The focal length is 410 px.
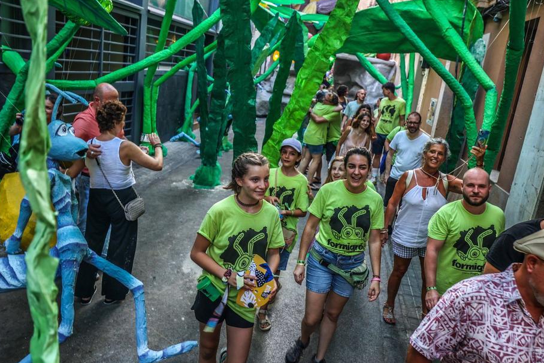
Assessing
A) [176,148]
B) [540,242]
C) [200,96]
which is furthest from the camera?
[176,148]

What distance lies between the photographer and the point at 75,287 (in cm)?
356

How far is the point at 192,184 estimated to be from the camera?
7.13 m

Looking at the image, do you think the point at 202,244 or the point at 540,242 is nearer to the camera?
the point at 540,242

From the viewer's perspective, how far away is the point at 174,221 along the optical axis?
5.50 m

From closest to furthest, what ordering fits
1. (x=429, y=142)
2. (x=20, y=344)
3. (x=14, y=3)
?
(x=20, y=344) → (x=429, y=142) → (x=14, y=3)

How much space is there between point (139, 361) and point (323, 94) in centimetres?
546

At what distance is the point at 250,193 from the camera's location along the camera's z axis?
237 cm

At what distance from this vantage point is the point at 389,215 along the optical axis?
362cm

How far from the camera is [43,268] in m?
0.60

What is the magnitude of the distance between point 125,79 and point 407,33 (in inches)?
227

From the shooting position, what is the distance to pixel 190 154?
925 centimetres

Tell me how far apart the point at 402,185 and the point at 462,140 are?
215 centimetres

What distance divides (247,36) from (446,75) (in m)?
2.04

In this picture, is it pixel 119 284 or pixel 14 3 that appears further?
pixel 14 3

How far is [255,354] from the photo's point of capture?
10.6 feet

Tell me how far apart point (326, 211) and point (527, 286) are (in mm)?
1585

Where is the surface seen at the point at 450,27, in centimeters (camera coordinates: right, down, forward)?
(187, -162, 421)

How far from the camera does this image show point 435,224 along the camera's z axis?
2930 mm

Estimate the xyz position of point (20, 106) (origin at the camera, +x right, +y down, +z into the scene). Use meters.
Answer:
(-2.55, -0.76, 4.28)

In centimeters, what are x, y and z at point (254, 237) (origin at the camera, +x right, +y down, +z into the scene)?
(-10, 33, 244)

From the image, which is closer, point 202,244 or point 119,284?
point 202,244

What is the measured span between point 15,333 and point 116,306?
73 centimetres
